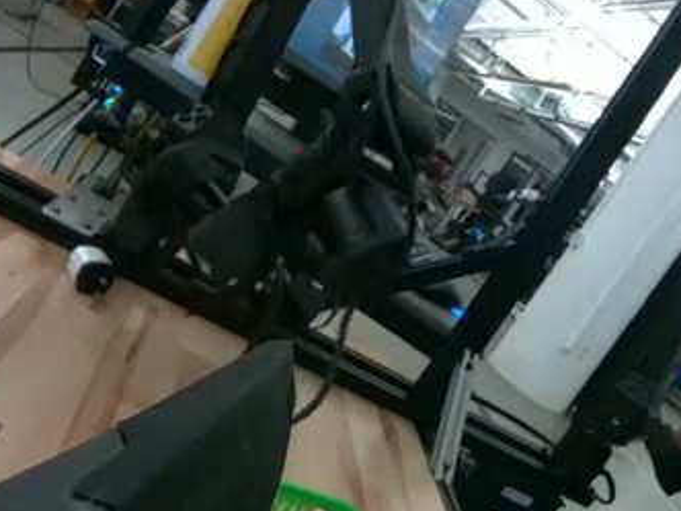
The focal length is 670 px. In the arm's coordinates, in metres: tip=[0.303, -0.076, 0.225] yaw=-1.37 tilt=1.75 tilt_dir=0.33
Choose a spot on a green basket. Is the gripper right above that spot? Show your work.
Green basket: pixel (296, 503)
Spot straight below the gripper: below the picture
Gap right in the picture ≈ 0.012 m
Gap up in the picture ≈ 0.271 m
Picture right, in the arm's axes = (cos(yaw), sin(yaw)) = (cos(-1.37), sin(-1.37)) = (0.199, -0.980)
Picture up, in the arm's axes = (-sin(yaw), cos(yaw)) = (0.980, 0.199)
Move = gap right · picture right + gap up · picture up = 0.012 · (0.199, -0.980) + 0.271 · (0.980, 0.199) = (0.268, 0.042) m
Goal = tip + move = (0.303, -0.076) + (0.268, 0.042) = (0.571, -0.034) m
Distance to move = √(0.268² + 0.042²) = 0.271 m
Lined up (within 0.02 m)? 0.271 ≥ 0.02, so no
